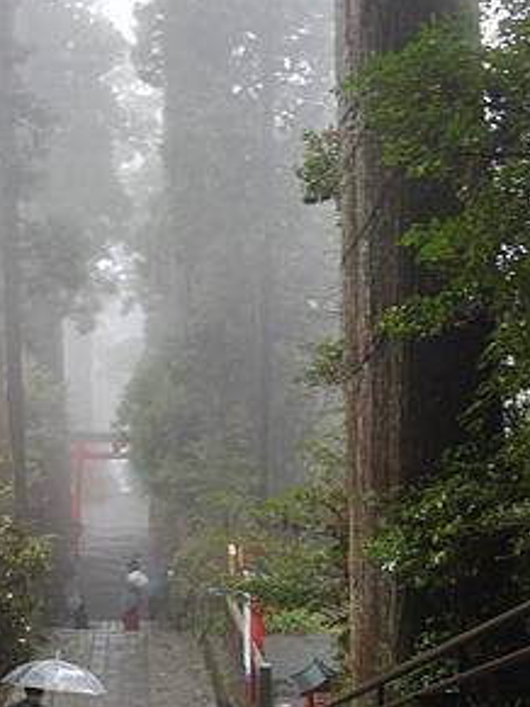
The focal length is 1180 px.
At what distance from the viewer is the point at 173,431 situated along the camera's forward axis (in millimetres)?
22600

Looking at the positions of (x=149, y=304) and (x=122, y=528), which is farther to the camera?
(x=122, y=528)

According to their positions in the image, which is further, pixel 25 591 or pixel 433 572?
pixel 25 591

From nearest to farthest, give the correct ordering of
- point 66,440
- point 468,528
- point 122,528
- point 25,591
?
point 468,528, point 25,591, point 66,440, point 122,528

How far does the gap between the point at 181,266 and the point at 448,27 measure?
19.1 meters

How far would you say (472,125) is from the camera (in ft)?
17.3

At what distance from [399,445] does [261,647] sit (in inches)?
271

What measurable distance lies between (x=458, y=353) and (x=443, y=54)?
2412mm

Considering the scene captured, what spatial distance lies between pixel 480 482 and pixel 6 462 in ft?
37.4

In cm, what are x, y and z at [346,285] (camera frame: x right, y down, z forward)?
(52, -44, 770)

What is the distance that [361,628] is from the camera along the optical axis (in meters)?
7.44

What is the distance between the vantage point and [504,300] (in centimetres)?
563

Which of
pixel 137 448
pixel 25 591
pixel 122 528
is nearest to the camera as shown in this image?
pixel 25 591

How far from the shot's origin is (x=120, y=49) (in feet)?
97.8

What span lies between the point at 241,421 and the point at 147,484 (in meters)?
3.34

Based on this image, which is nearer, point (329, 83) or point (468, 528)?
point (468, 528)

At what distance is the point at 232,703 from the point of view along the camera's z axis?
541 inches

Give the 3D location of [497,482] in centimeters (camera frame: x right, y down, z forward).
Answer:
(123, 69, 637)

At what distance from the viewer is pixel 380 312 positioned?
23.9 feet

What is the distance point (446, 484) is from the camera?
21.0 ft

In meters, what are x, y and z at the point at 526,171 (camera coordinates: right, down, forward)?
(1.14, -0.79, 5.26)

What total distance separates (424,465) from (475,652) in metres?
1.12

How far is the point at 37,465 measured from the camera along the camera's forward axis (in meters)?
23.2
